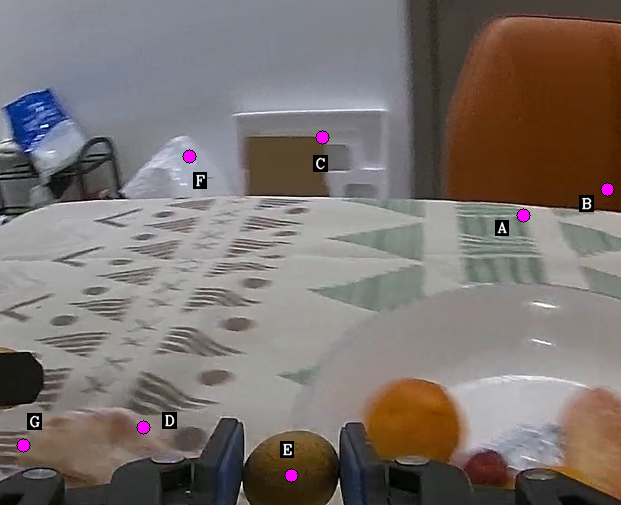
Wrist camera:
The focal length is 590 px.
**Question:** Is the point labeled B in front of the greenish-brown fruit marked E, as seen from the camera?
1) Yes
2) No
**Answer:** 2

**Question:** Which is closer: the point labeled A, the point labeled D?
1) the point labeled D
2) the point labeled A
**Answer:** 1

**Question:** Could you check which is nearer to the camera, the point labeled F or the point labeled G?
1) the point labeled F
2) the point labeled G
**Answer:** 2

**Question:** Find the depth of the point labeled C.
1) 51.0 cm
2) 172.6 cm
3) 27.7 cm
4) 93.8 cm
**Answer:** 2

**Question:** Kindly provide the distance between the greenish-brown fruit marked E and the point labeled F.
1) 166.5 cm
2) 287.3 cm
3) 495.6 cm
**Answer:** 1

